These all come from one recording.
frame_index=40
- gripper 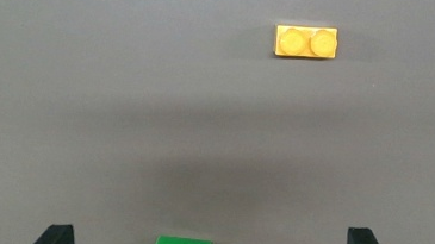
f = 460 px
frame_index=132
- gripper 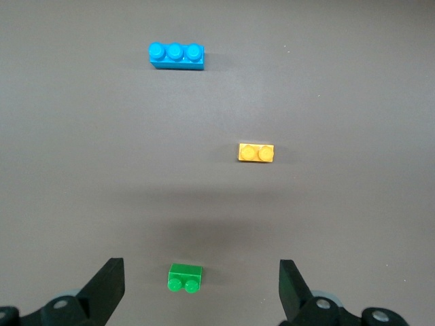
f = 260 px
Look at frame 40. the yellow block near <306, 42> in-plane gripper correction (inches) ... 3.0 to the right, 2.2 up
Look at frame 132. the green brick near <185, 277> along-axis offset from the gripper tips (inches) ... 12.7
